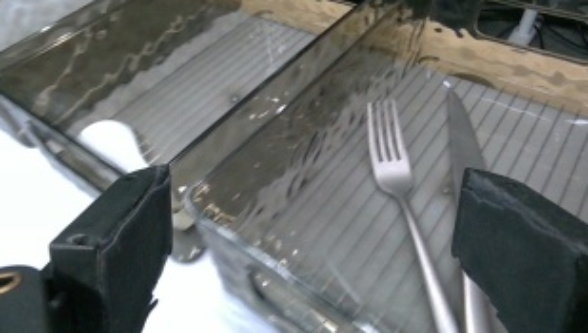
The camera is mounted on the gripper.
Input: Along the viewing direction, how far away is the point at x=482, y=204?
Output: It's 0.090 meters away.
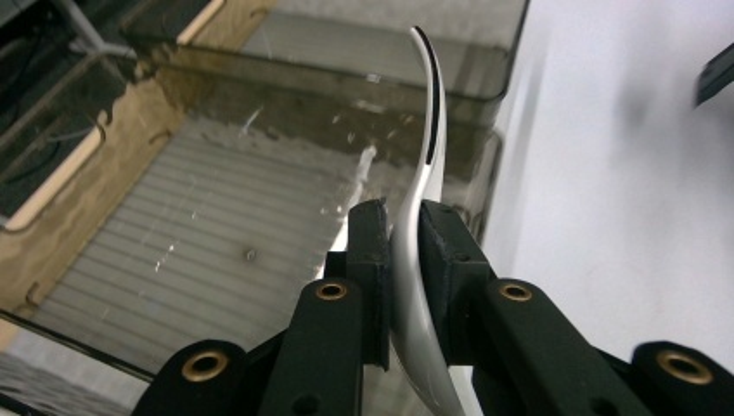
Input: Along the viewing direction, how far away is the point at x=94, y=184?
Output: It's 0.260 meters away.
